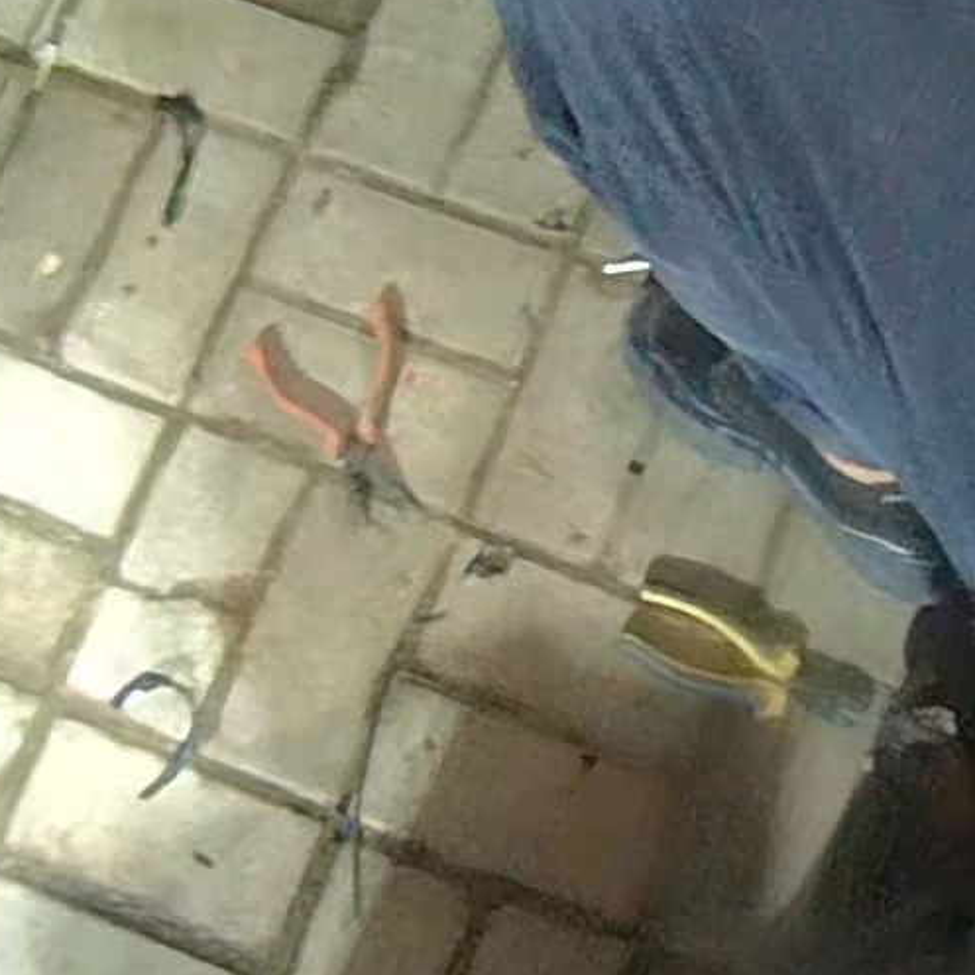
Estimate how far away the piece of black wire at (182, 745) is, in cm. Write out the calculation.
Edge pixels: (151, 668), (151, 800)
Real span parallel to the image plane ≈ 8.2 cm
Span in pixels = 800 - 668 = 132 px
Focal length ≈ 1110 px
Distance = focal length * real span / span in pixels = 1110 * 8.2 / 132 = 69.0 cm
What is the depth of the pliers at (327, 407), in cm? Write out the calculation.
Edge pixels: (386, 284), (388, 506)
Real span parallel to the image plane ≈ 14.6 cm
Span in pixels = sqrt((388 - 386)^2 + (506 - 284)^2) = 222 px
Distance = focal length * real span / span in pixels = 1110 * 14.6 / 222 = 73.0 cm
